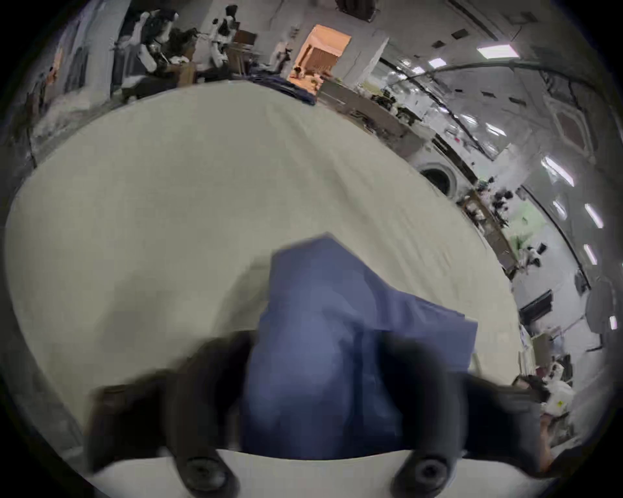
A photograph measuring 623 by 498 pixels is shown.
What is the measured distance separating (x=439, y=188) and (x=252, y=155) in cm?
158.8

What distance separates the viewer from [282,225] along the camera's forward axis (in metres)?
0.18

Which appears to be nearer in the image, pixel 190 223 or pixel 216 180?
pixel 190 223

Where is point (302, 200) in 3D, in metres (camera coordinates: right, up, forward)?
(-0.011, 0.058, 0.211)

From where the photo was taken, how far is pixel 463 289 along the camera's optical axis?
30.2cm

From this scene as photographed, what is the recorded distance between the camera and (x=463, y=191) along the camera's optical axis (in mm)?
1164

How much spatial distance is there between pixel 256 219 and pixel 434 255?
0.32m

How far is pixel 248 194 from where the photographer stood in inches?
7.11

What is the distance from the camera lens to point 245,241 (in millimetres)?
151

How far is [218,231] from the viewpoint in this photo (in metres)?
0.14

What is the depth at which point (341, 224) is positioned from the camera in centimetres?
21.8

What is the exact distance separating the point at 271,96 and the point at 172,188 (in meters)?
0.53

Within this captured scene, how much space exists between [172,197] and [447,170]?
162.8 centimetres

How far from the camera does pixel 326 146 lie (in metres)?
0.34

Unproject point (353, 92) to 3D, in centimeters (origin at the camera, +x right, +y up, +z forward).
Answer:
(28.2, 107.7, 94.3)

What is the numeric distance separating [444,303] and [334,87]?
144.9 centimetres

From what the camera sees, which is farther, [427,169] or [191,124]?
[427,169]

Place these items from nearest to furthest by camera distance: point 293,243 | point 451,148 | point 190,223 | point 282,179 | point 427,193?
1. point 190,223
2. point 293,243
3. point 282,179
4. point 427,193
5. point 451,148

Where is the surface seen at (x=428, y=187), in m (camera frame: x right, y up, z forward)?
(0.525, 0.280, 0.694)

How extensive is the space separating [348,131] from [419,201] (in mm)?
339

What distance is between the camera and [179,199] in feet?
0.46

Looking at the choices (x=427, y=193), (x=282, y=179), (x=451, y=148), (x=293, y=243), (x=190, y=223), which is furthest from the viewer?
(x=451, y=148)

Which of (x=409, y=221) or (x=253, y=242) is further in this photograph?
(x=409, y=221)
